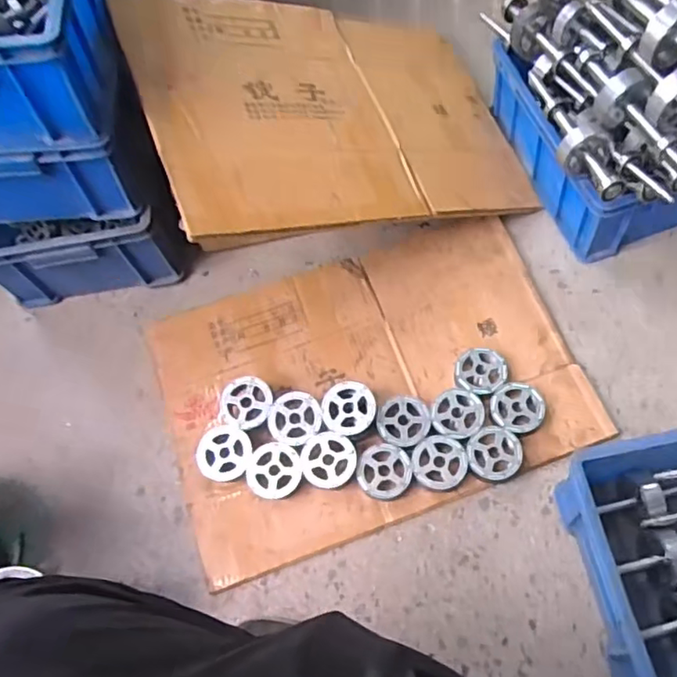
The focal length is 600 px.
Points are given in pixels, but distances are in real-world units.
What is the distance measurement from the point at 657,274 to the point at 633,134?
9.36 inches

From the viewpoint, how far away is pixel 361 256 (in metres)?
1.07

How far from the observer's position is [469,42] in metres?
1.54

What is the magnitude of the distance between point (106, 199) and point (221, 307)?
0.23 meters

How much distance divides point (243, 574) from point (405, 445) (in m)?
0.29

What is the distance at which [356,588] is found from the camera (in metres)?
0.80

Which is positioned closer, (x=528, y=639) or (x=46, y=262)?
(x=528, y=639)

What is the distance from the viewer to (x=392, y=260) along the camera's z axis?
105.6cm

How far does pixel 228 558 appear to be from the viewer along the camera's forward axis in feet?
2.75

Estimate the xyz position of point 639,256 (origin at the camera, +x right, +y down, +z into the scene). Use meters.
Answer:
(0.519, -0.137, 0.992)

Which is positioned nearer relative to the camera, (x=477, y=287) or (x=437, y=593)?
(x=437, y=593)

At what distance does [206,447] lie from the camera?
88.6 centimetres

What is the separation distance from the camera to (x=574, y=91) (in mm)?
971

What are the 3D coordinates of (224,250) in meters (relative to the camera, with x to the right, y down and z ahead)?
(-0.198, -0.153, 1.141)

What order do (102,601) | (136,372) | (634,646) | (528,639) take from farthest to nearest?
(136,372)
(528,639)
(634,646)
(102,601)

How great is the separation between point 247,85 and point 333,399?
501mm

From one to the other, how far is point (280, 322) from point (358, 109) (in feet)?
1.20

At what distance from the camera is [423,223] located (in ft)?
3.51

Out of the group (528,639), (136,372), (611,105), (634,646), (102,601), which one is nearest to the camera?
(102,601)

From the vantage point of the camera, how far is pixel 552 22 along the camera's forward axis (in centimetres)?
95.5

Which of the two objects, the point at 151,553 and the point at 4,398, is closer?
the point at 151,553

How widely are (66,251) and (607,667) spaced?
0.99 m

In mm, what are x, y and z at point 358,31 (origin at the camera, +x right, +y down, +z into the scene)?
(49, -581, 1215)
